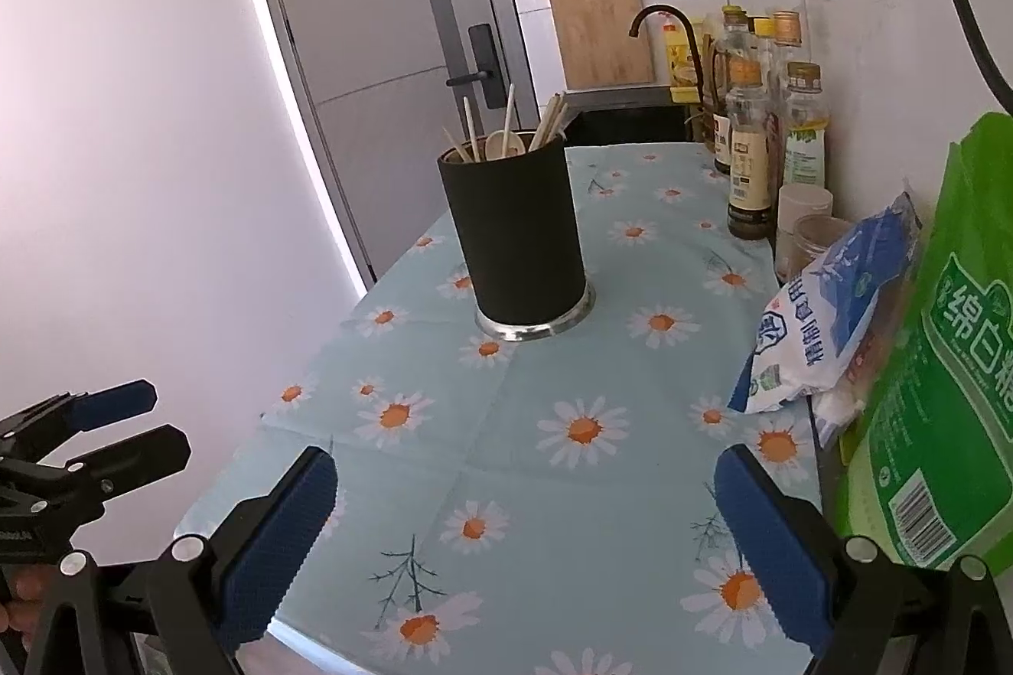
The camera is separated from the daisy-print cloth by 252 mm.
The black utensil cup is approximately 100 mm in width.
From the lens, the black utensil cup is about 359 mm away.
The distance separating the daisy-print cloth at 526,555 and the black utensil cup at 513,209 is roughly 248 mm.
